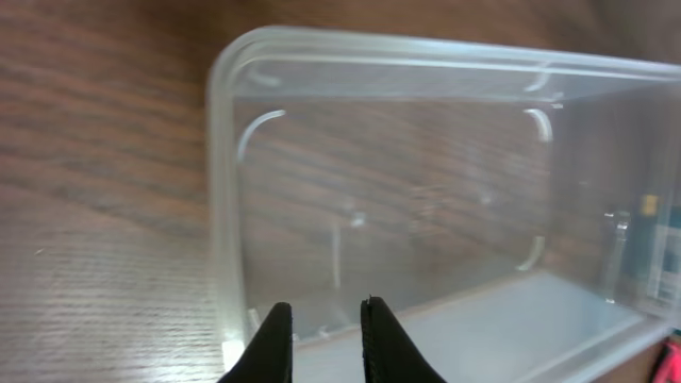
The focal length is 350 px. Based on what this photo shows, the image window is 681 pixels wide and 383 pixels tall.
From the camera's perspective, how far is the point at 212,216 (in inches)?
7.65

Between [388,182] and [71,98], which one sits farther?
[388,182]

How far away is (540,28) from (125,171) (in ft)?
1.068

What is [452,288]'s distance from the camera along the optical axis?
0.289 meters

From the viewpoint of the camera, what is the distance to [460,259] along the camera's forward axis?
288 millimetres

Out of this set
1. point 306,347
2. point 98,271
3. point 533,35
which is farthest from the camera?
point 533,35

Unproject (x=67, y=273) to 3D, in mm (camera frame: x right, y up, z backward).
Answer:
(-136, -40, -168)

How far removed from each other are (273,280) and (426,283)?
12.5 cm

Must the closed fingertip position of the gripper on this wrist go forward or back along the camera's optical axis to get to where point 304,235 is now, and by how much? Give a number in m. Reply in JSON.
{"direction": "forward", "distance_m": 0.126}

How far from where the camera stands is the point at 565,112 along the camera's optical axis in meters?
0.315

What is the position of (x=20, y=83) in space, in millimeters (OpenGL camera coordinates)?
(-141, 48, -150)

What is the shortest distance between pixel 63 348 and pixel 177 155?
0.111 m

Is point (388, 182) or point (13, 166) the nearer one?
point (13, 166)

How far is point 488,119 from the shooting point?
0.278m

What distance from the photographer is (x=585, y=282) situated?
38.4 centimetres

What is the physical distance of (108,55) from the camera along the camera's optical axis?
0.531ft

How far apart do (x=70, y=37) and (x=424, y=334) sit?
0.290 meters

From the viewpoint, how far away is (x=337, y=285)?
0.238m

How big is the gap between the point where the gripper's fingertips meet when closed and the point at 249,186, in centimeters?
12.4

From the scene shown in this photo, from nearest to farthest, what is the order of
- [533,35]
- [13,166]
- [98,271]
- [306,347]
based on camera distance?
[13,166] < [98,271] < [306,347] < [533,35]

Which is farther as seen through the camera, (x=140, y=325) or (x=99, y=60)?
(x=140, y=325)

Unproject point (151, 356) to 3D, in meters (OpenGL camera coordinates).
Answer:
(-0.107, -0.092, -0.191)

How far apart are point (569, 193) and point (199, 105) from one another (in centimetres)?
34.6

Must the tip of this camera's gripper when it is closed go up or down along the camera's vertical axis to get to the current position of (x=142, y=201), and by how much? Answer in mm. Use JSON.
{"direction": "up", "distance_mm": 29}

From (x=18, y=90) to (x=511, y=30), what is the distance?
315 mm

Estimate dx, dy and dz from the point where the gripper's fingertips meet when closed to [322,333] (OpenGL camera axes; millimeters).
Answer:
(-14, -64, -144)

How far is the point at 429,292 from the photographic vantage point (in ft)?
0.911
